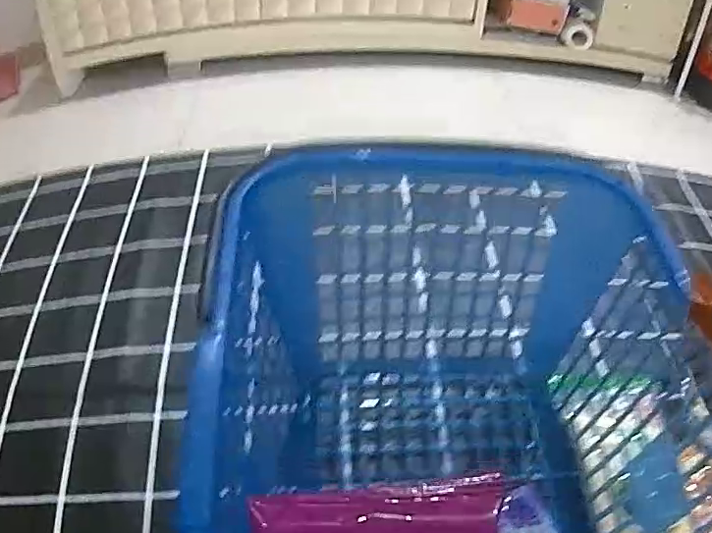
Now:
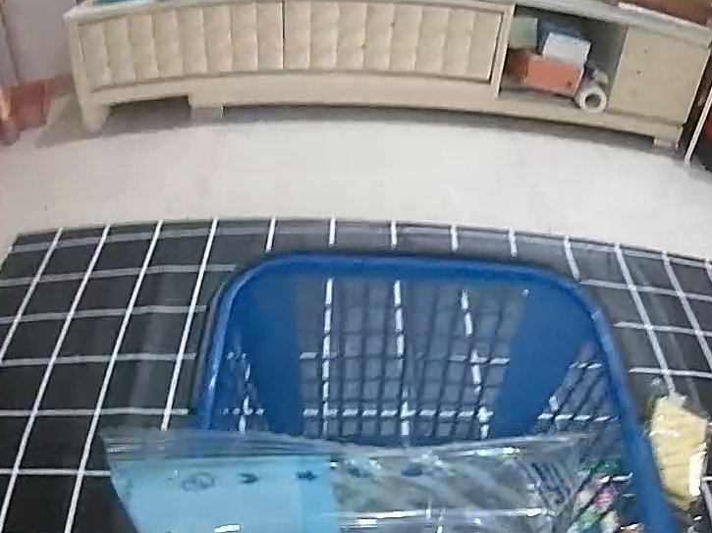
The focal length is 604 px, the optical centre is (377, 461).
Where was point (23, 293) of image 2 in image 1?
[2, 242]
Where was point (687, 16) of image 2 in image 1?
out of view
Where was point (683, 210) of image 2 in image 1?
[676, 144]
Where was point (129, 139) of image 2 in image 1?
[104, 100]
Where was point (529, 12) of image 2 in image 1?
out of view
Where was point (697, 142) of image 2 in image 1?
[687, 78]
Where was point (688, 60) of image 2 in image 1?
out of view
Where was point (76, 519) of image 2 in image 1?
[72, 473]
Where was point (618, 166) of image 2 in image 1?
[608, 102]
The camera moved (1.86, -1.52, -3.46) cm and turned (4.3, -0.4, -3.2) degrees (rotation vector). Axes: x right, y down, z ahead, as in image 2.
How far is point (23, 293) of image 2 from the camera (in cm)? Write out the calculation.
Match in image 1: (2, 242)
Lens distortion: too large to triangulate
Depth ≈ 43.0 cm
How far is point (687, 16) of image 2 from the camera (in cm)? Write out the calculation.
Match in image 1: out of view, so can't triangulate
Depth ≈ 116.1 cm
